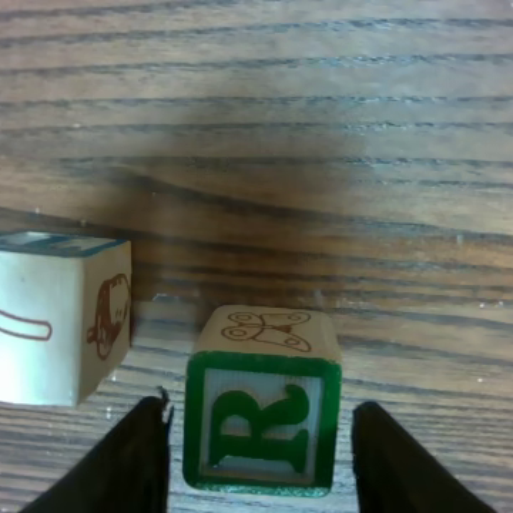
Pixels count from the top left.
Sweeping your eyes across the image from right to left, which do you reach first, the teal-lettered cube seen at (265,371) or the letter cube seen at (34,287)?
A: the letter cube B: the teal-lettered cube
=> B: the teal-lettered cube
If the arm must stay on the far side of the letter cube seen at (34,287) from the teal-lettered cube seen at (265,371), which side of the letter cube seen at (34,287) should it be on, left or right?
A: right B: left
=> B: left
